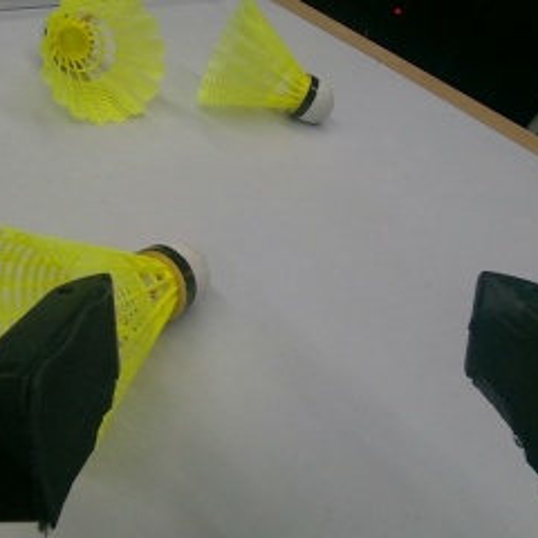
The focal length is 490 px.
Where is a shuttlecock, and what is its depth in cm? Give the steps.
Pixel: (104, 45)
Edges: (43, 61), (162, 61)
Span in pixels = 162 - 43 = 119 px
Physical span ≈ 6.0 cm
Depth = focal length · physical span / span in pixels = 490 · 6.0 / 119 = 24.7 cm
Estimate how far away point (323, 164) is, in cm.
28.6
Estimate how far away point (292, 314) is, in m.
0.201
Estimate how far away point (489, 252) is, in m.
0.266
